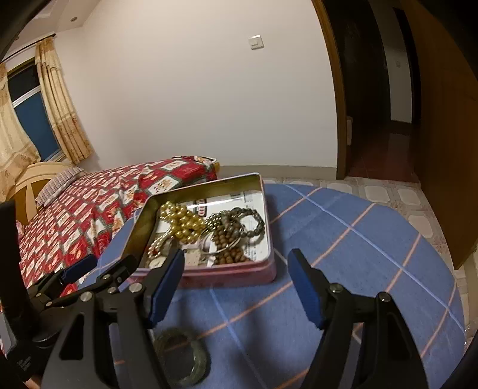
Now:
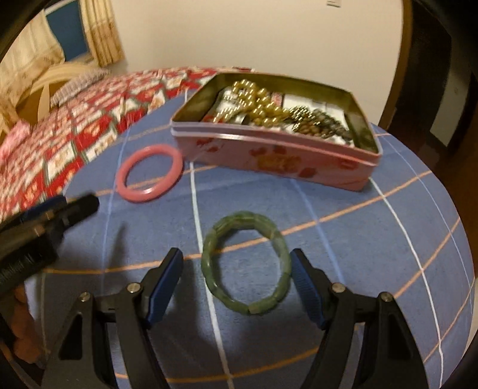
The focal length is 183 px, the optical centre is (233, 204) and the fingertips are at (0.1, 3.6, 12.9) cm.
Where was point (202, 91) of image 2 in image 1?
[142, 214]
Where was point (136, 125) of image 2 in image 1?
[105, 252]
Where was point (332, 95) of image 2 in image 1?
[248, 181]
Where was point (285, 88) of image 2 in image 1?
[207, 191]
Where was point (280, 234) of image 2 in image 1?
[198, 338]
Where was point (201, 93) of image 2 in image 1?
[142, 217]
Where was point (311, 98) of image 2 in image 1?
[229, 193]
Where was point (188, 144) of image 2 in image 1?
[135, 279]
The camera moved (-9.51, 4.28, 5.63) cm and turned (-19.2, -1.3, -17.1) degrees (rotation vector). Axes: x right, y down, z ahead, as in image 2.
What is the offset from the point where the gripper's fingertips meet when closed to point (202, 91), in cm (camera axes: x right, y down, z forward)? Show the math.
Match in image 1: (142, 214)
Lens distortion: too large to triangulate
Depth by eye ≈ 19.2 cm
Right of the camera ≈ -3.8 cm
Down from the camera ≈ -13.9 cm
From the fingertips = (right, down, depth) - fingertips = (-3.8, -13.9, 19.2) - (0.1, 3.6, 12.9) = (-3.9, -17.5, 6.3) cm
Would the fingertips close on that exact spot? no
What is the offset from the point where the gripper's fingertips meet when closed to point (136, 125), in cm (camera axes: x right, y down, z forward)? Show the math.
Match in image 1: (105, 252)
Lens distortion: too large to triangulate
Depth by eye ≈ 23.0 cm
Right of the camera ≈ -14.7 cm
Down from the camera ≈ -11.8 cm
From the fingertips = (right, down, depth) - fingertips = (-14.7, -11.8, 23.0) - (0.1, 3.6, 12.9) = (-14.8, -15.4, 10.1) cm
Would the fingertips close on that exact spot? no
